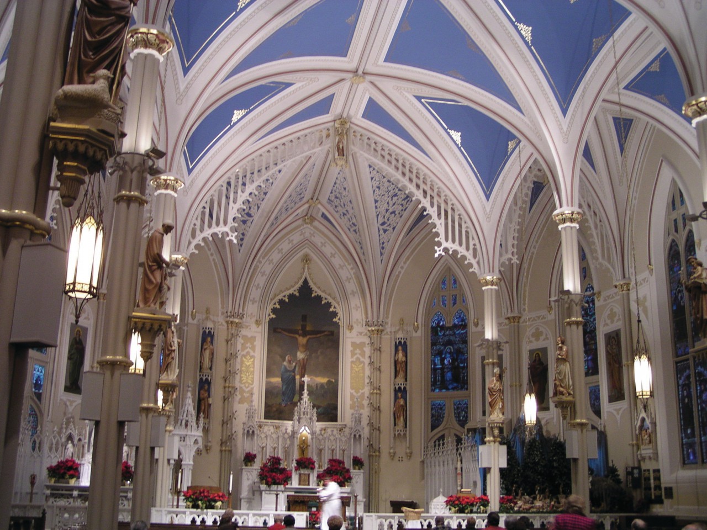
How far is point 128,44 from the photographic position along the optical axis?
34.4 ft

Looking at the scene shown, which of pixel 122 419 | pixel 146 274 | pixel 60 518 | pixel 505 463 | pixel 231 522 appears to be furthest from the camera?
pixel 505 463

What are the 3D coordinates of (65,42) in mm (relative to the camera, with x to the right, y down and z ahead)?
(-1807, -1398, 4664)

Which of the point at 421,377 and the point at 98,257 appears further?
the point at 421,377

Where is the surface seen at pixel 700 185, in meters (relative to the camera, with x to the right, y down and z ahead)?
(7.56, -1.73, 16.22)

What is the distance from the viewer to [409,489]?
74.6ft

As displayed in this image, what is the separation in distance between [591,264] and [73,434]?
1387 cm

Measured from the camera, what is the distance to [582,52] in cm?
1449

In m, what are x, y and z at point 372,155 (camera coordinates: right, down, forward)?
(0.51, -3.03, 20.66)

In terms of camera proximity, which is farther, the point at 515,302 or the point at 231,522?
the point at 515,302

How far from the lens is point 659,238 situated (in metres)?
17.9

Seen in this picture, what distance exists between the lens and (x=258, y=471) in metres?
21.7

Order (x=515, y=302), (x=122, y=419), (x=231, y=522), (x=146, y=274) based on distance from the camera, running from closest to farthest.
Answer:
(x=231, y=522) → (x=122, y=419) → (x=146, y=274) → (x=515, y=302)

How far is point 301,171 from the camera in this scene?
22141 mm

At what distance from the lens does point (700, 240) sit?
15.6 meters

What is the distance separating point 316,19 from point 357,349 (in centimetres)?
1184

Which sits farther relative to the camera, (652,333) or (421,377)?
(421,377)

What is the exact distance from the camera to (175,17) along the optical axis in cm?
1384

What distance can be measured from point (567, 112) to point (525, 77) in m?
1.11

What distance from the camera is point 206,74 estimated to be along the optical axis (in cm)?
1449

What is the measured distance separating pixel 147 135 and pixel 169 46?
5.05ft

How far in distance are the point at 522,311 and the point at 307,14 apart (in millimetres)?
11055

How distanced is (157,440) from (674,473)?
1098 centimetres
